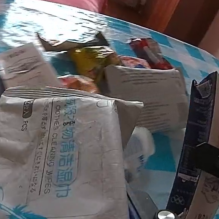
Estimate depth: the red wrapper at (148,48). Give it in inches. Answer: I'd estimate 16.3 in.
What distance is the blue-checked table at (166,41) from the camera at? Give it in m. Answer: Close to 0.568 m.
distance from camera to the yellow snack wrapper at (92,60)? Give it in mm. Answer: Estimated at 322 mm.
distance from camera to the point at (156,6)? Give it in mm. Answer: Depth: 1935 mm.
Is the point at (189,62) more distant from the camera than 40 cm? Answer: Yes.
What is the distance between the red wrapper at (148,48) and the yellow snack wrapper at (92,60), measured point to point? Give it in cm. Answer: I get 13.9 cm.
